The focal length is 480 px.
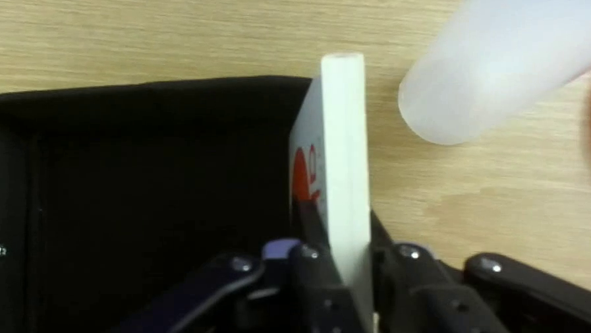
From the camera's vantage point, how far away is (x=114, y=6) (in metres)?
0.288

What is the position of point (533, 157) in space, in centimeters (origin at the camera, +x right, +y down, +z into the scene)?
(13.2, -0.5, 28.6)

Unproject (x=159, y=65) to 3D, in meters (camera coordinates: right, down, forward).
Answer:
(-0.081, -0.060, 0.284)

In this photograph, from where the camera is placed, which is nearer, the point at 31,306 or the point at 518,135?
the point at 31,306

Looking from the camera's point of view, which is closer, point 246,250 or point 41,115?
point 41,115

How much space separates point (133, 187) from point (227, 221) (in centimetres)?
5.7

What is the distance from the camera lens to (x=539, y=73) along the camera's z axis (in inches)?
7.04

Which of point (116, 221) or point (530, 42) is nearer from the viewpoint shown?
point (530, 42)

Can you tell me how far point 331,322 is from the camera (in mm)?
93

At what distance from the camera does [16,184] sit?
249 millimetres

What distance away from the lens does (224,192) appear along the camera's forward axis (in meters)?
0.269

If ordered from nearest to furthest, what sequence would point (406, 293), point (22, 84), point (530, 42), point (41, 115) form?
1. point (406, 293)
2. point (530, 42)
3. point (41, 115)
4. point (22, 84)

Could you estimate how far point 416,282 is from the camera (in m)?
0.114

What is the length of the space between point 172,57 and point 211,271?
199mm

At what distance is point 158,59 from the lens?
284 mm

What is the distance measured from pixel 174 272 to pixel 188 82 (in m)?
0.110

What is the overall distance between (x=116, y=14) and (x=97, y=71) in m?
0.037

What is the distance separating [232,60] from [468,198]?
15.7cm

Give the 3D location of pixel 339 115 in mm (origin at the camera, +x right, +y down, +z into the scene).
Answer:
(13, -15, 147)

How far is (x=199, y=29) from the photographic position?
0.288 meters

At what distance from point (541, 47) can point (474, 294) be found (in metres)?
0.098

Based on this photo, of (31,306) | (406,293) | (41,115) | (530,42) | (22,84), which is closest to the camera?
(406,293)

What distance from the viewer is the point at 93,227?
262mm
